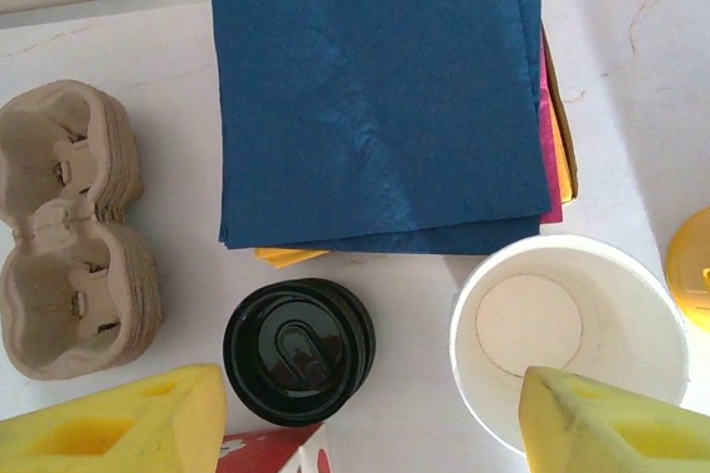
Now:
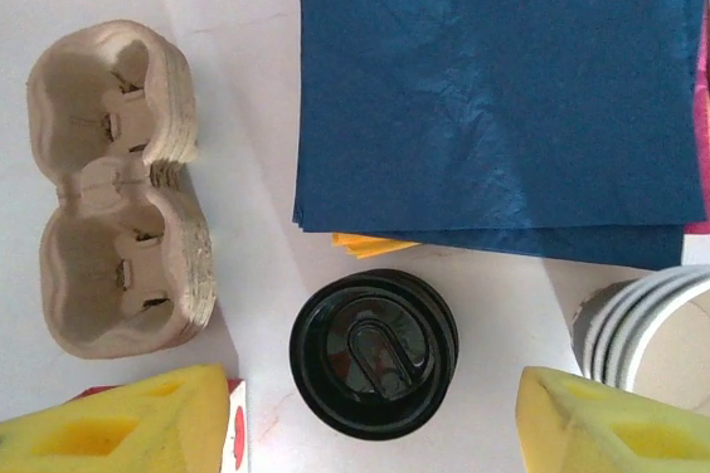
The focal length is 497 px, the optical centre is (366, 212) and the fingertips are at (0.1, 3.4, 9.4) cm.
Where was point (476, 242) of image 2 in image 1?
[375, 245]
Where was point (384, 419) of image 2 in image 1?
[309, 407]
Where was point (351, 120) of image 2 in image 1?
[264, 151]
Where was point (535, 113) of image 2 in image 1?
[413, 134]
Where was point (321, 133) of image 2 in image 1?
[240, 164]
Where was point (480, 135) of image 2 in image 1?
[369, 155]
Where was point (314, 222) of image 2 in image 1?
[236, 239]
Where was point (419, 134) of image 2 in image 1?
[320, 158]
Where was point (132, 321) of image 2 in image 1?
[86, 343]
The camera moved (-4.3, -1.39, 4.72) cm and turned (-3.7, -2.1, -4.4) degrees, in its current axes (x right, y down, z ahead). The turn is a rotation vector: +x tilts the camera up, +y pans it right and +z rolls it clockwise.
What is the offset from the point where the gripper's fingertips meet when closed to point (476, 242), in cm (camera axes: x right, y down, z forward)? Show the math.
Match in image 1: (375, 245)
Lens distortion: small
Without the rotation = (375, 245) rotated by (3.7, 2.1, 4.4) degrees = (392, 214)
Parallax in x = 392 − 476 = -84 px
Pixels from centre = 392 − 366 = 26 px
Depth = (focal length × move right − pixels from centre × move ahead) / parallax = (497 × (-4.3) − 26 × 4.72) / (-84) = (-2137.1 − 122.72) / (-84) = -2259.82 / (-84) = 26.9 cm
Right of the camera = (x − centre x) × depth / focal length = (476 − 366) × 26.9 / 497 = 6.0 cm
Down from the camera = (y − centre y) × depth / focal length = (242 − 212) × 26.9 / 497 = 1.6 cm
Offset = (right, down, depth) − fingertips = (6.0, 1.6, 26.9) − (0.1, 3.4, 9.4) = (5.9, -1.8, 17.5) cm
Would the fingertips close on that exact spot? no
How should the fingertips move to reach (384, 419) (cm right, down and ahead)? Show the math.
Match in image 1: (309, 407)
Lens distortion: small
Without the rotation = (309, 407) rotated by (3.7, 2.1, 4.4) degrees = (315, 366)
Parallax in x = 315 − 384 = -69 px
Pixels from centre = 315 − 366 = -51 px
Depth = (focal length × move right − pixels from centre × move ahead) / parallax = (497 × (-4.3) − (-51) × 4.72) / (-69) = (-2137.1 − (-240.72)) / (-69) = -1896.38 / (-69) = 27.5 cm
Right of the camera = (x − centre x) × depth / focal length = (384 − 366) × 27.5 / 497 = 1.0 cm
Down from the camera = (y − centre y) × depth / focal length = (419 − 212) × 27.5 / 497 = 11.5 cm
Offset = (right, down, depth) − fingertips = (1.0, 11.5, 27.5) − (0.1, 3.4, 9.4) = (0.9, 8.1, 18.1) cm
Would the fingertips close on that exact spot? no
